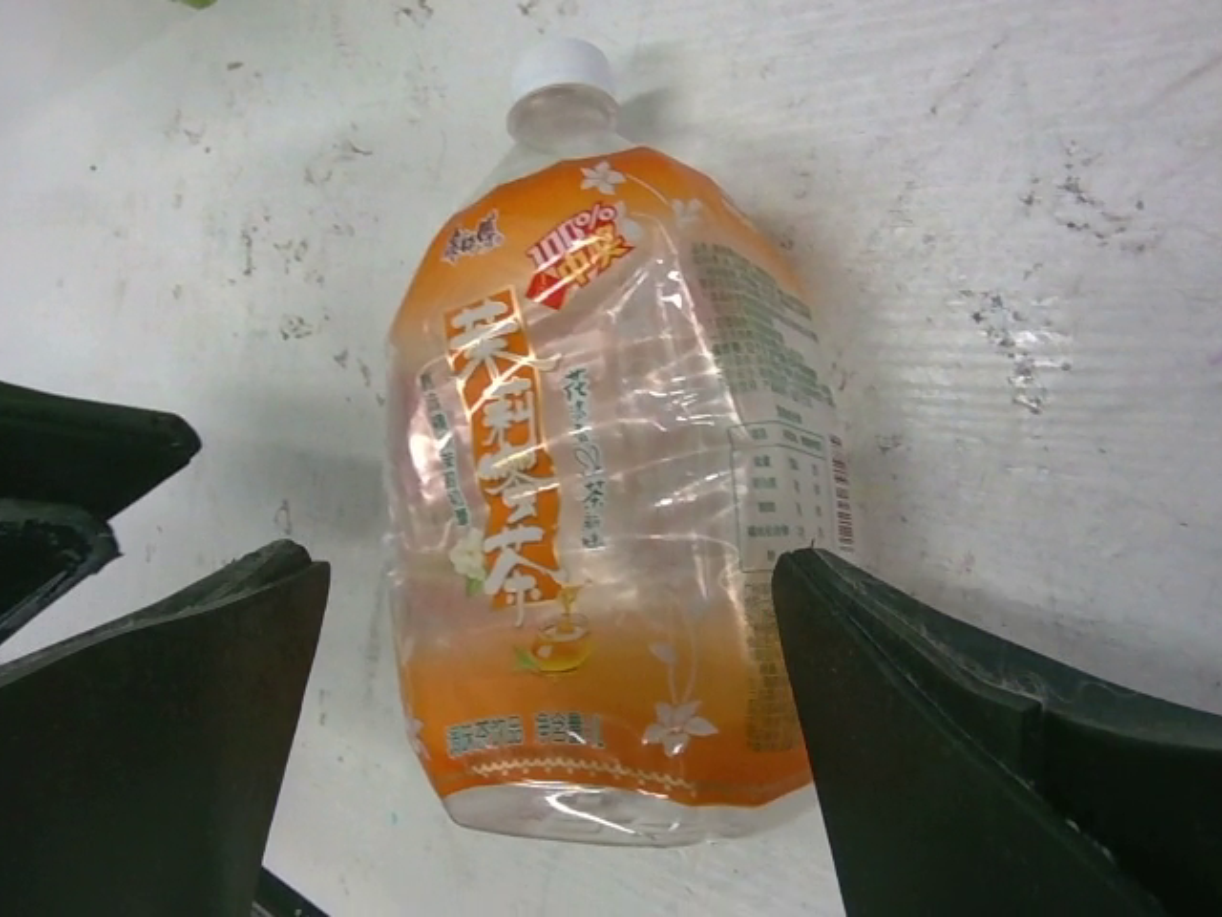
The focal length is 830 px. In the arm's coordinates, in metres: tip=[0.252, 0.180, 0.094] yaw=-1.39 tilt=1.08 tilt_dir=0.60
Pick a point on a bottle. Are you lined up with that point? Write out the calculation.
Bottle: at (617, 463)
Going straight down, the gripper lands at: (609, 554)
Offset right in the picture: about 0.001 m
Offset up in the picture: about 0.018 m
Picture right, in the arm's axes = (cos(yaw), sin(yaw)) = (cos(-1.39), sin(-1.39)) = (0.180, -0.984)
Picture up, in the arm's axes = (-sin(yaw), cos(yaw)) = (0.984, 0.180)
Move = offset right * picture right + offset up * picture up = 0.001 * (0.180, -0.984) + 0.018 * (0.984, 0.180) = (0.018, 0.002) m
Goal = tip + move = (0.252, 0.180) + (0.018, 0.002) = (0.270, 0.182) m
Length of the move = sqrt(0.018^2 + 0.002^2) = 0.018 m
Lined up (within 0.02 m)? 0.018 < 0.02, so yes
